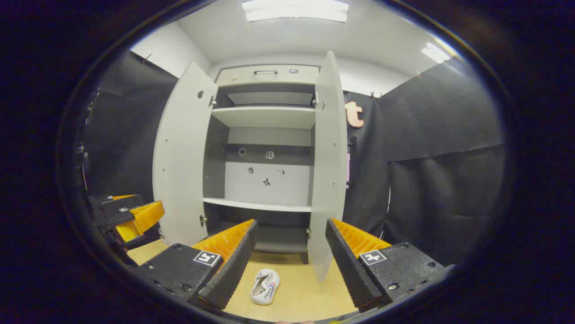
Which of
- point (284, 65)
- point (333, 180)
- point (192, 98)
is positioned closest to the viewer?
point (333, 180)

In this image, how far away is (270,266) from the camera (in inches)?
19.14

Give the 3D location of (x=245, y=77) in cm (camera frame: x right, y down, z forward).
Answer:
(-21.5, -49.6, 57.0)

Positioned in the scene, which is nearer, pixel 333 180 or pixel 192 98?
pixel 333 180

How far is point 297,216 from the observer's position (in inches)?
30.22

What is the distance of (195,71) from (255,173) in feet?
2.186

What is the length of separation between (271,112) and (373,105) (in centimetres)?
114.0

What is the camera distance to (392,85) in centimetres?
123.0

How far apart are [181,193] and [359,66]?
2.275m

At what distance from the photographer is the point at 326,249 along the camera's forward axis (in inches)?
11.41

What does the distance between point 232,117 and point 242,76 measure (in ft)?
0.835

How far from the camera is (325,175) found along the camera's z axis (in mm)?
387

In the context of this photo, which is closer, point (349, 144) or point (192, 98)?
point (192, 98)

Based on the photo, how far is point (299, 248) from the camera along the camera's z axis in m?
0.501

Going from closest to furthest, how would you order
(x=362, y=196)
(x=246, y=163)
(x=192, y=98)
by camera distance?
(x=192, y=98) → (x=246, y=163) → (x=362, y=196)

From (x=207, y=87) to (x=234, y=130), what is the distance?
384 millimetres

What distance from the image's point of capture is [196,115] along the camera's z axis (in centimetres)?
43.9

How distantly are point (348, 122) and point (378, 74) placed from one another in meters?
1.237

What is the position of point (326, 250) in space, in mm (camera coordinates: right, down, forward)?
(93, 235, 283)

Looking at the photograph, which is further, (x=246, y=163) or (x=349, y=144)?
(x=349, y=144)

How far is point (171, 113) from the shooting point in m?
0.300

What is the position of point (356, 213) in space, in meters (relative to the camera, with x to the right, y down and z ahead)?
(0.553, 0.437, 1.011)

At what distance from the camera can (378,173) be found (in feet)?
3.372
